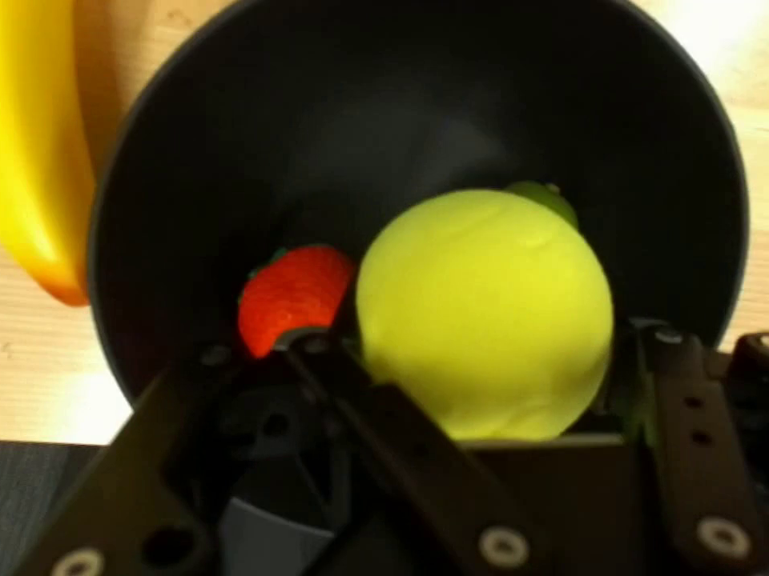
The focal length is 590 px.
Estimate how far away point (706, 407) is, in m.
0.093
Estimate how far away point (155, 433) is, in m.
0.093
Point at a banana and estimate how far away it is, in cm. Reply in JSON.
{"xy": [9, 137], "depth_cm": 20.3}
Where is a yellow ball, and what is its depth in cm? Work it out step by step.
Position in the image: (484, 309)
Endpoints: (360, 331), (612, 303)
Span in the image = √((612 - 360)² + (331 - 303)²) = 254 px
Physical span ≈ 5.5 cm
Distance from the camera = focal length × physical span / span in the image = 590 × 5.5 / 254 = 12.8 cm
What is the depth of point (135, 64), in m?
0.234
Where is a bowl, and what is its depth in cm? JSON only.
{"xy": [372, 96], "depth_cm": 22.1}
